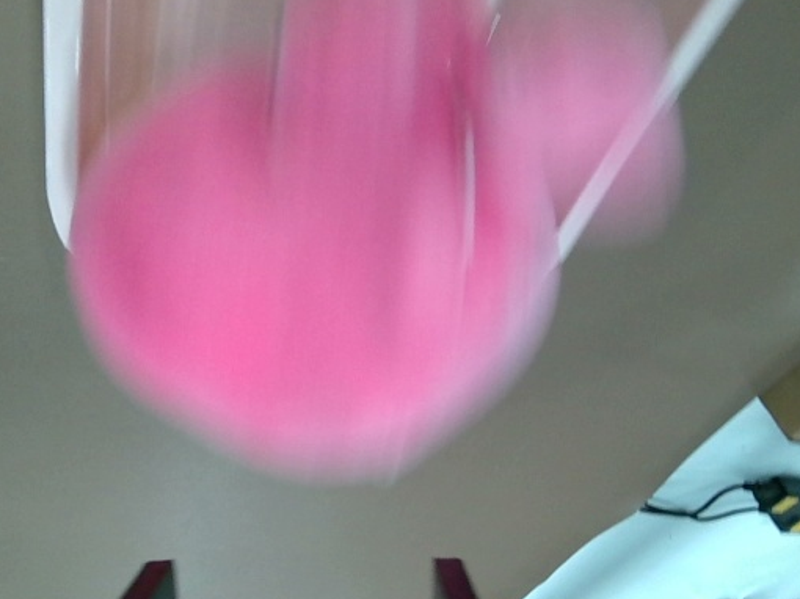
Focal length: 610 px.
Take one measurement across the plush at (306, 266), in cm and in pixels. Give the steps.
Actual span ≈ 41.2 cm
Endpoints: (166, 417), (516, 42)
Apparent span = √((516 - 166)² + (417 - 42)²) = 513 px
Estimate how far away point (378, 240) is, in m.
0.288
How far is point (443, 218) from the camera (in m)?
0.293
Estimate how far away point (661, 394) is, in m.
0.628
